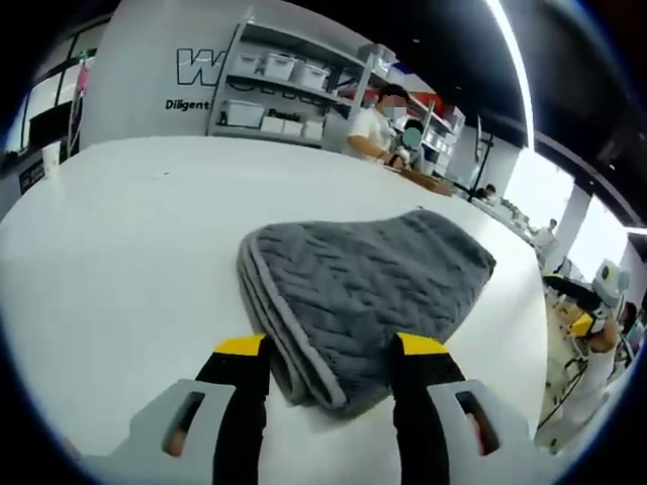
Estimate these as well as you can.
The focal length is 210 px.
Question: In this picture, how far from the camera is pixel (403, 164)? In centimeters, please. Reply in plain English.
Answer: From where the picture was taken, pixel (403, 164) is about 140.0 cm away.

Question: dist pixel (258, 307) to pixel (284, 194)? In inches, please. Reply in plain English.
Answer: The segment joining pixel (258, 307) and pixel (284, 194) has a length of 10.1 in.

